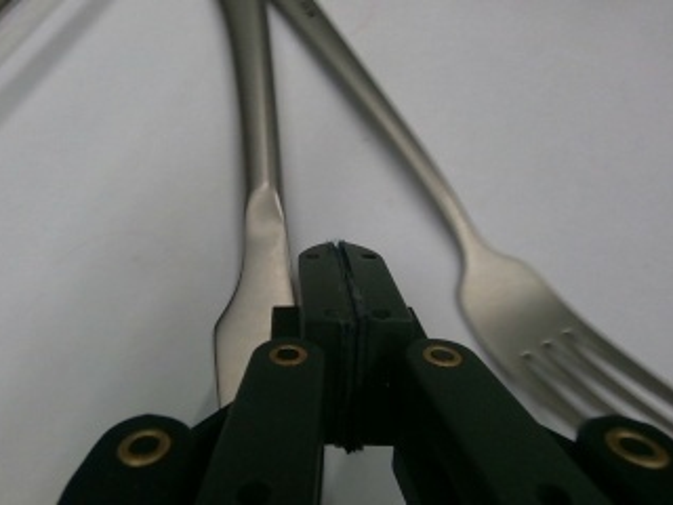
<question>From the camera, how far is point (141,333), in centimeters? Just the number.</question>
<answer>11.0</answer>
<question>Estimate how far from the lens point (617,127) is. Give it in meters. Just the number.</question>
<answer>0.143</answer>
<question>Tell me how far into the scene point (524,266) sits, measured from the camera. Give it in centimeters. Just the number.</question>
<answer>12.2</answer>
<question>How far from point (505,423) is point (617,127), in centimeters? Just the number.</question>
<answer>12.0</answer>
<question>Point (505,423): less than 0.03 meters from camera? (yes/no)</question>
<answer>no</answer>
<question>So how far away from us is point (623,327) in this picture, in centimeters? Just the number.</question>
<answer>11.8</answer>
